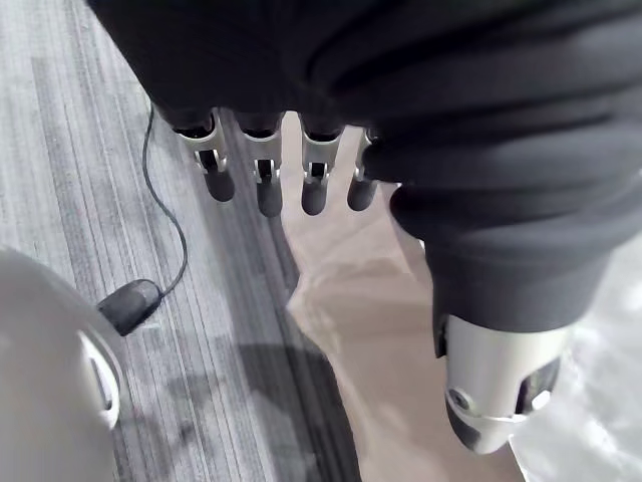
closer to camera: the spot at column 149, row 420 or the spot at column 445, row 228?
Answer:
The spot at column 445, row 228.
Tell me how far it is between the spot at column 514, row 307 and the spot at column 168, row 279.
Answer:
58.9 cm.
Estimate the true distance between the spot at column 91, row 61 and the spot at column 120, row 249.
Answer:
38.4 cm.
